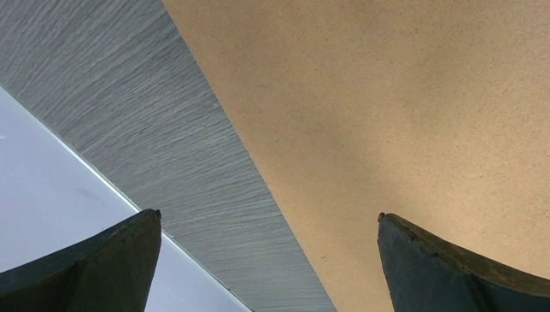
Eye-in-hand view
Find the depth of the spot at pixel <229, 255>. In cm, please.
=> about 31.4cm
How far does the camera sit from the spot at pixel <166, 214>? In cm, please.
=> about 30.3cm
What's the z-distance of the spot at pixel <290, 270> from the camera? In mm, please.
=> about 299mm
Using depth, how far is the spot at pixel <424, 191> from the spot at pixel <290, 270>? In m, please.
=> about 0.143m
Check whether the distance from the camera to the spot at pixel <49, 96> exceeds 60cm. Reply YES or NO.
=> NO
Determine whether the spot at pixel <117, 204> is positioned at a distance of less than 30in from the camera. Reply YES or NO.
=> YES
